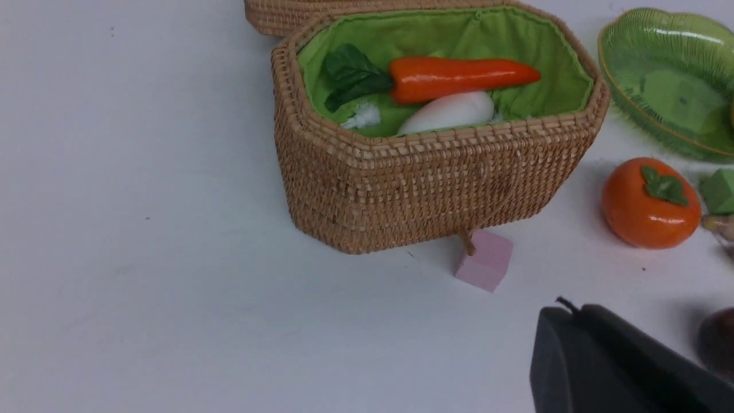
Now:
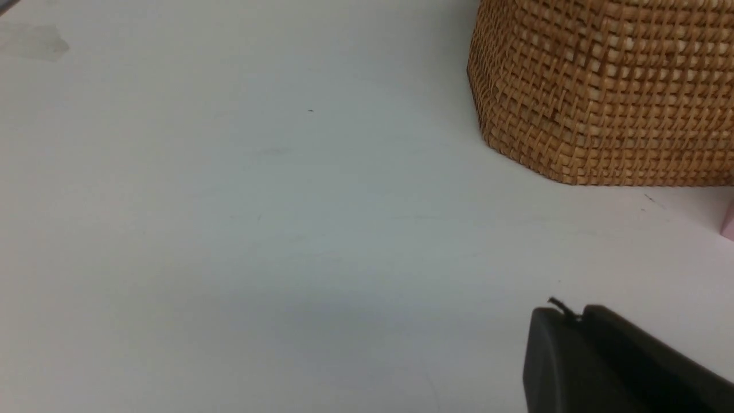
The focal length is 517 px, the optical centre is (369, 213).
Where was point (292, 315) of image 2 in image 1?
out of view
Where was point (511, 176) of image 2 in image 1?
[315, 254]
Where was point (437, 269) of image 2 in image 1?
[264, 354]
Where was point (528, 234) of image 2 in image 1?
[327, 307]
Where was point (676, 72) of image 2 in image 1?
[406, 194]
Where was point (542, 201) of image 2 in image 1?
[337, 273]
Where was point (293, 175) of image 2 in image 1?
[145, 292]
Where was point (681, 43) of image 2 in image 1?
[403, 181]
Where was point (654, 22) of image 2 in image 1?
[381, 174]
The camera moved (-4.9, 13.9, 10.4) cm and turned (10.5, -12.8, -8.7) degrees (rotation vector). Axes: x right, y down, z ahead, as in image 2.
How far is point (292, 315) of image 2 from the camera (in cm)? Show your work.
Match in image 1: out of view, so can't triangulate
Estimated depth ≈ 24.2 cm
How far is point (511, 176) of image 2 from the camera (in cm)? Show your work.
Match in image 1: (315, 254)
Lens distortion: small
Without the rotation = (315, 254) rotated by (-10.5, 12.8, 8.7) degrees = (418, 352)
Disparity in y = 352 - 176 = 176 px
Pixels from centre = 352 - 213 = 139 px
Depth = (focal length · move down - pixels from centre · move ahead) / disparity = (517 · 13.9 - 139 · 10.4) / 176 = (7186.3 - 1445.6) / 176 = 5740.7 / 176 = 32.6 cm
